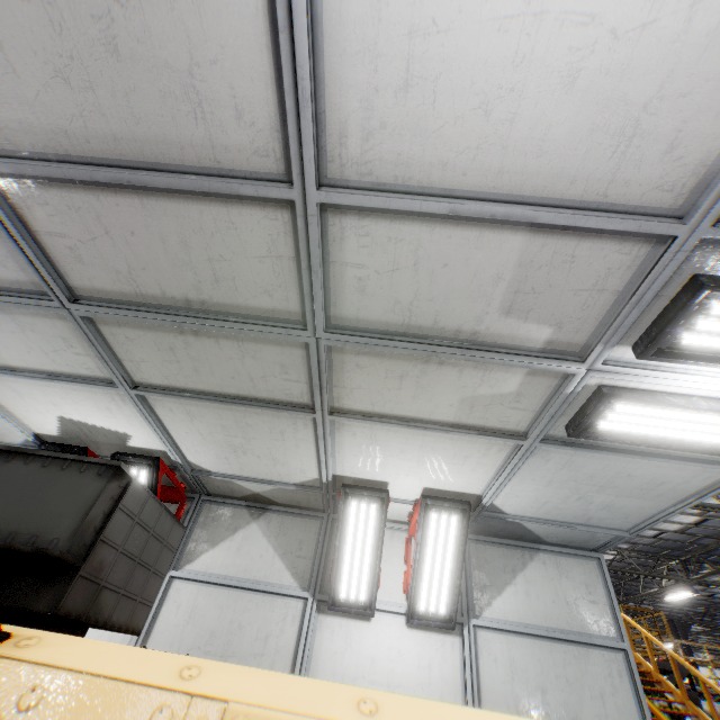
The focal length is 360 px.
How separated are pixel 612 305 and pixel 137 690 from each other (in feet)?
9.04

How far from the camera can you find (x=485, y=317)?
2.45 metres

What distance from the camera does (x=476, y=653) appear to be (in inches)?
174

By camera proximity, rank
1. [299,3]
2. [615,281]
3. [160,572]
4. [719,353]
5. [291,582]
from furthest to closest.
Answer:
[291,582]
[719,353]
[615,281]
[160,572]
[299,3]

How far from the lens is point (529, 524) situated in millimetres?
4910

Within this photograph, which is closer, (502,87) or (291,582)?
(502,87)

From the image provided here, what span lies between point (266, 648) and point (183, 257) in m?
4.63

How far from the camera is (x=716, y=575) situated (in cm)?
1567

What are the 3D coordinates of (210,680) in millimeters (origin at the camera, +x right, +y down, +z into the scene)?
(-360, 772, 869)

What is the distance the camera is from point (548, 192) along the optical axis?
5.98 ft

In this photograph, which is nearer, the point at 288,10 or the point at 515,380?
the point at 288,10

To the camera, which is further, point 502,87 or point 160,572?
point 160,572

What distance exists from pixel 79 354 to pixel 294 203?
2752 mm

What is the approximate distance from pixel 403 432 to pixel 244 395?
161cm

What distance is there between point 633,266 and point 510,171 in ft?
3.10

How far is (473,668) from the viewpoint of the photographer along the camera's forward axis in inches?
168

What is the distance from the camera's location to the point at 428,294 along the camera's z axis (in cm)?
237

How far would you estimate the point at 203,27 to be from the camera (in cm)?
152

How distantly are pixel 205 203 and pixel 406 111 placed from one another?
4.02 feet

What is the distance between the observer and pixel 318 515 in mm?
5391

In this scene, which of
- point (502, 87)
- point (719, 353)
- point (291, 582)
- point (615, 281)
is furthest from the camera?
point (291, 582)

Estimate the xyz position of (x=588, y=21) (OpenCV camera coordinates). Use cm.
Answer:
(87, -128, 137)

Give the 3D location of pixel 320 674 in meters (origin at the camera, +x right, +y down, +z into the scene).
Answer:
(-0.47, 3.69, 4.23)
